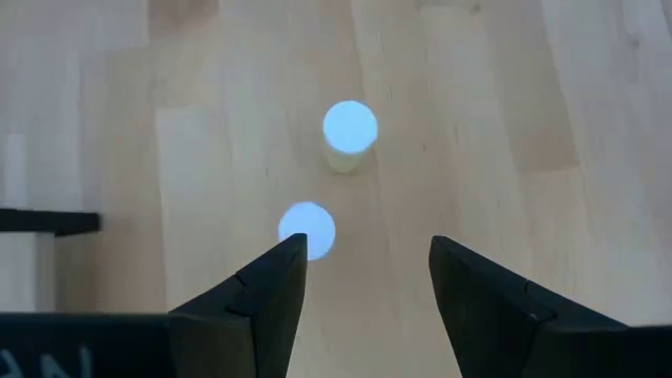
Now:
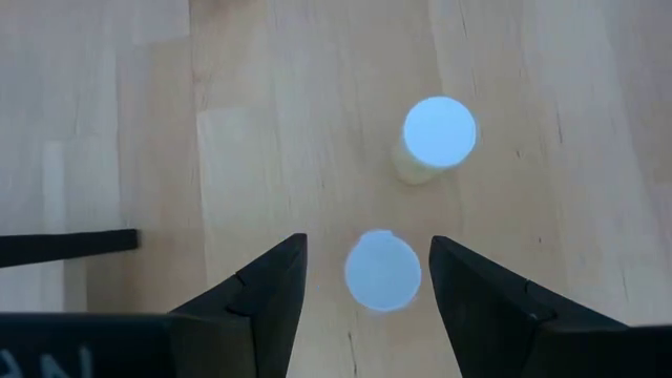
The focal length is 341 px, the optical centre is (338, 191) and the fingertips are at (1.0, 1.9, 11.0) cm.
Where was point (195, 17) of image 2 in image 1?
[155, 29]
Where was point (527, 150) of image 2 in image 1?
[430, 146]
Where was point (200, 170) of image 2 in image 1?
[157, 163]
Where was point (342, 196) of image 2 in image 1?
[283, 182]
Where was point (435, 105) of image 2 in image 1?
[346, 107]
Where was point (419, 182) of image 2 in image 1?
[345, 170]
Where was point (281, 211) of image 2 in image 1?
[231, 196]
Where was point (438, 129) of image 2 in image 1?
[348, 125]
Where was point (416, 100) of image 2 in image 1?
[333, 103]
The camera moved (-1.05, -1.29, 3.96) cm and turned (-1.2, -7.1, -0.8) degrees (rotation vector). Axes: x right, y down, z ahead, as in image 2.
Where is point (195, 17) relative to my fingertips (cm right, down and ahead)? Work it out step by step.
Same point in image 1: (155, 29)
Lens distortion: small, but the point shifts too little to triangulate reliably
Depth ≈ 20.3 cm
Right of the camera ≈ -8.6 cm
Down from the camera ≈ -10.5 cm
From the fingertips = (right, down, depth) − fingertips = (-8.6, -10.5, 20.3) − (1.0, 1.9, 11.0) = (-9.6, -12.4, 9.3) cm
Would closing now pinch that exact spot? no
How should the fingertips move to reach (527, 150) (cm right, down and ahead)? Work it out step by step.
Same point in image 1: (430, 146)
Lens distortion: small
Corrected for the turn = (430, 146) rotated by (1.2, 7.1, 0.8) degrees = (478, 138)
Disparity in x = 478 − 527 = -49 px
Pixels from centre = 478 − 338 = 140 px
Depth = (focal length × move right − pixels from centre × move ahead) / disparity = (341 × (-1.05) − 140 × 3.96) / (-49) = (-358.05 − 554.4) / (-49) = -912.45 / (-49) = 18.6 cm
Right of the camera = (x − centre x) × depth / focal length = (527 − 338) × 18.6 / 341 = 10.3 cm
Down from the camera = (y − centre y) × depth / focal length = (150 − 191) × 18.6 / 341 = -2.2 cm
From the fingertips = (right, down, depth) − fingertips = (10.3, -2.2, 18.6) − (1.0, 1.9, 11.0) = (9.3, -4.1, 7.6) cm
Would closing now pinch that exact spot? no
